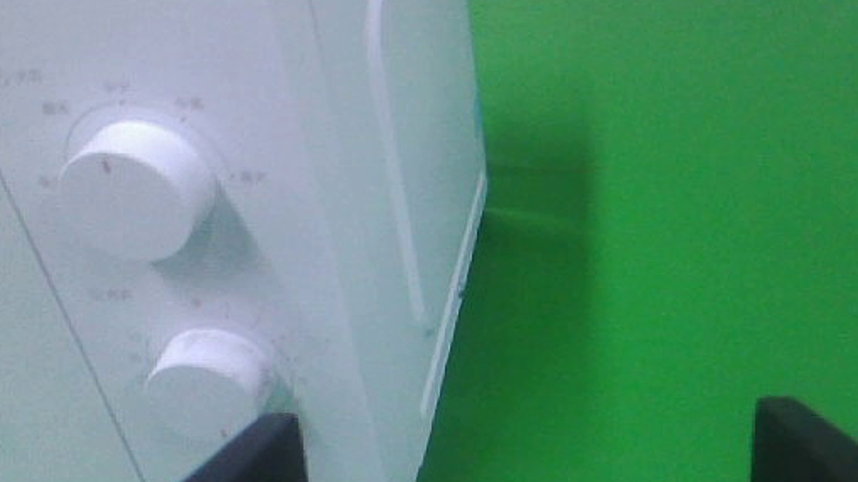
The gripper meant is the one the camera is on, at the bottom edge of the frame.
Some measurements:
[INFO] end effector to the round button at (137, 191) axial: 12.1 centimetres
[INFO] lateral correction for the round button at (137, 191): left
